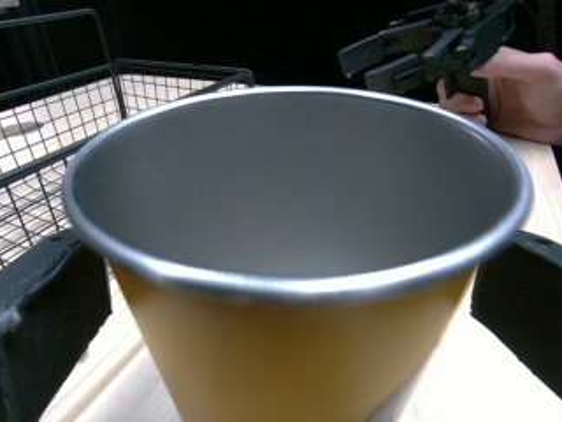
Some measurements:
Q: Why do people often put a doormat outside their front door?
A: It lets people wipe dirt and water off their shoes before they go inside.
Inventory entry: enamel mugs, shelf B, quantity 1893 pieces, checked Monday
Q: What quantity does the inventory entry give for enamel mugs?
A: 1893 pieces
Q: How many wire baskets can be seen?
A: There is one wire basket.
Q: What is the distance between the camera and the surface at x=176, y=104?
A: The surface at x=176, y=104 sits 101 mm from the camera.
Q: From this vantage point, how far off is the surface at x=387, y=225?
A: Along the camera's viewing axis, the surface at x=387, y=225 is 111 mm out.
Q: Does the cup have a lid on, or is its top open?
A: The top of the cup is open, with no lid on it.
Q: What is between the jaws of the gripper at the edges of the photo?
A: A yellow metal cup
